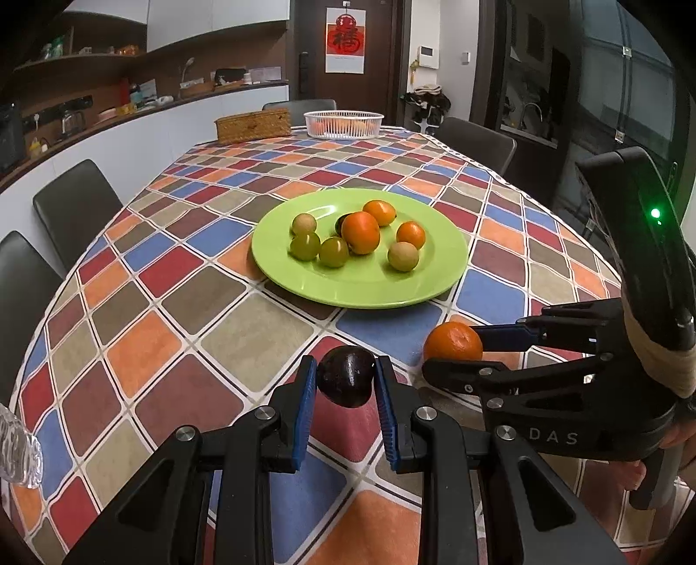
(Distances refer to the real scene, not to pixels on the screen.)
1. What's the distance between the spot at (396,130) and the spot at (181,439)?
115.4 cm
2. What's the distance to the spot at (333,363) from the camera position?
11.1 cm
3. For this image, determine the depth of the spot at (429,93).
157.9 cm
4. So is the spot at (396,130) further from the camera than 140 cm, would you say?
no
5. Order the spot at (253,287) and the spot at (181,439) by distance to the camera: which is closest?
the spot at (181,439)
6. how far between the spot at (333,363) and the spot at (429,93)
228.2 cm
